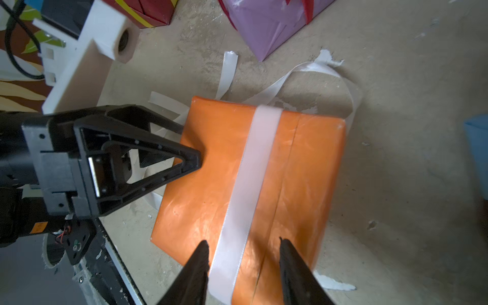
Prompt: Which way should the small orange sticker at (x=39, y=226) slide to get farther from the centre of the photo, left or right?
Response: Left

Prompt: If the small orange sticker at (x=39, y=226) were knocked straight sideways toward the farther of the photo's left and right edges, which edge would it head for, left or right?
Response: Right

